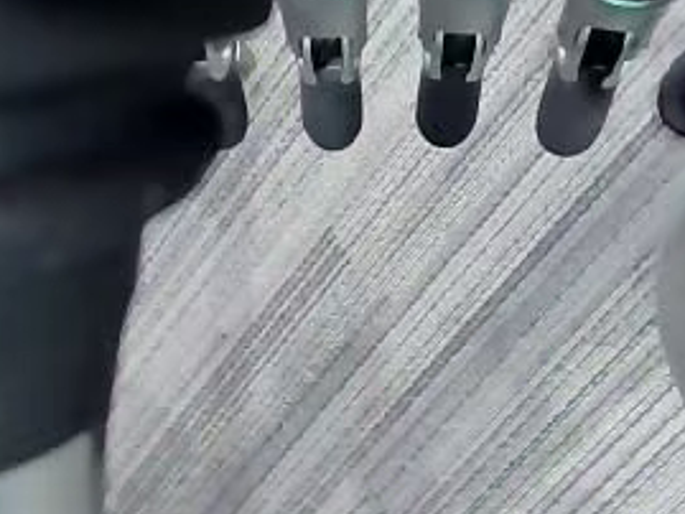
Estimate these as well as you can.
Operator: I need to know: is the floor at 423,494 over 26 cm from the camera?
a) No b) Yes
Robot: b
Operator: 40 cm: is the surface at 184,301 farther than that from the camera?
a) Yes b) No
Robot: a
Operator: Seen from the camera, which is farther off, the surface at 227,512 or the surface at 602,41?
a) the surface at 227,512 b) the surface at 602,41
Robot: a
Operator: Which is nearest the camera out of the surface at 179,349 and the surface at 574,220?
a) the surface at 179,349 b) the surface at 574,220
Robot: b
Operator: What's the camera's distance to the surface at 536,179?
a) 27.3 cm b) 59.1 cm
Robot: b
